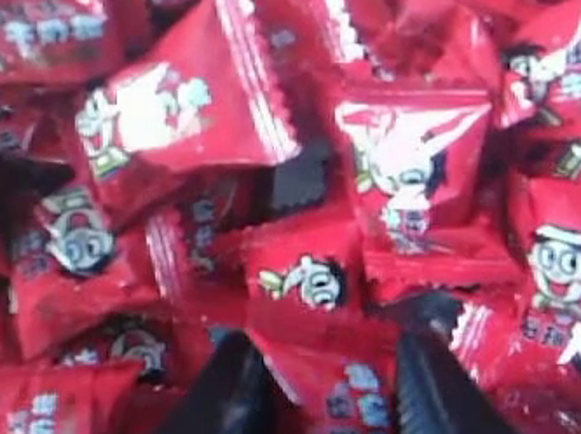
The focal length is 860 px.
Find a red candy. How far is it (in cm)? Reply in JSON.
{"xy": [198, 105], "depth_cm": 13.4}
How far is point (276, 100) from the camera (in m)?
0.134
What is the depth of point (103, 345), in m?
0.166
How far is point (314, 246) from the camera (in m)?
0.155
